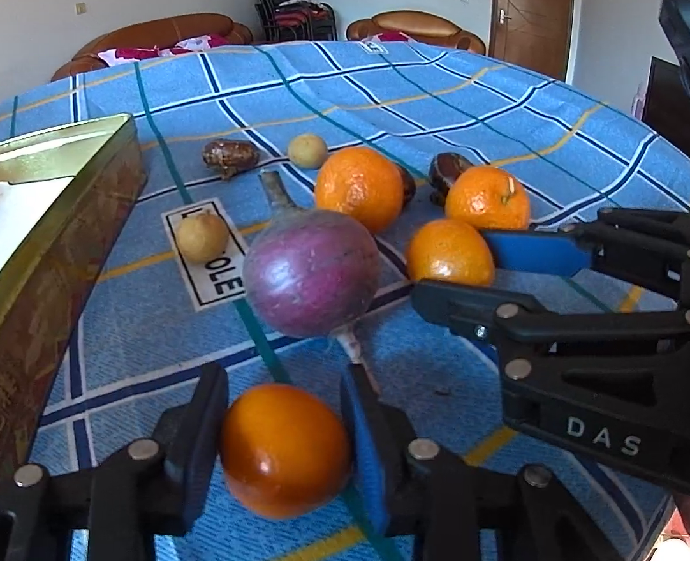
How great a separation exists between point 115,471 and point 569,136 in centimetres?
44.7

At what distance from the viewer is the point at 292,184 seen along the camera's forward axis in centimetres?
25.1

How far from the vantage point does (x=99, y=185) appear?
173 mm

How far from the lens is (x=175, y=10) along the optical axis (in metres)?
2.537

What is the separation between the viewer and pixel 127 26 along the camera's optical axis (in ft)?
7.147

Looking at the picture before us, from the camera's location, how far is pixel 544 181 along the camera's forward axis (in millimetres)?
285

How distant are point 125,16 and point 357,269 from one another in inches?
129.22

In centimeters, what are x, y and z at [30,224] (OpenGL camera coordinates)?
(-21.0, 3.9, -19.8)

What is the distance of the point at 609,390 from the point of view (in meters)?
0.076

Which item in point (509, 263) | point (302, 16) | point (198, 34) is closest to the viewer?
point (509, 263)

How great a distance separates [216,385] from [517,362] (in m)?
0.080

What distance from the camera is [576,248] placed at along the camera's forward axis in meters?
0.138

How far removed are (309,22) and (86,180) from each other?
3939mm

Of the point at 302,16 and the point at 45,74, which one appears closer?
the point at 45,74

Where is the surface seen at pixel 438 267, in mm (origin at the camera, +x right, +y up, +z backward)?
(38, 5, -153)

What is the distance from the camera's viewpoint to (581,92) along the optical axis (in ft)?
1.244

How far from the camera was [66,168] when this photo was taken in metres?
0.245

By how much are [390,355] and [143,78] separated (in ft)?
1.291

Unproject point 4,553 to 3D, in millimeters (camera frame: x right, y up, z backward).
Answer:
(-57, -50, -35)

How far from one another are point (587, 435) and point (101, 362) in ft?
0.539

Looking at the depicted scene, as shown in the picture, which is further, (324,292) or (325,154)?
(325,154)

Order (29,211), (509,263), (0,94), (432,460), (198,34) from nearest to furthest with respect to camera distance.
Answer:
(432,460)
(509,263)
(29,211)
(0,94)
(198,34)

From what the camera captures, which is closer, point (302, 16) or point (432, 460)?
point (432, 460)
